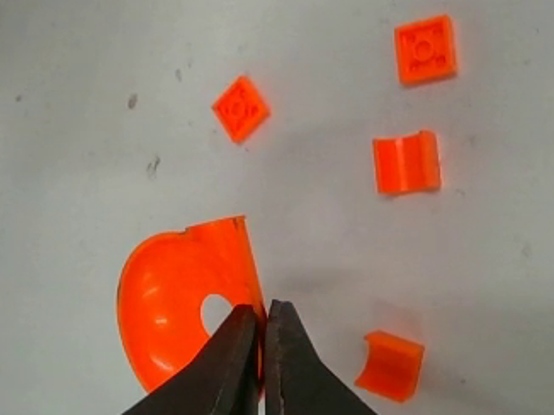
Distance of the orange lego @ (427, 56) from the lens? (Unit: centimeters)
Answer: Approx. 18.7 cm.
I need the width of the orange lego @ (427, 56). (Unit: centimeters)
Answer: Approx. 1.7 cm.
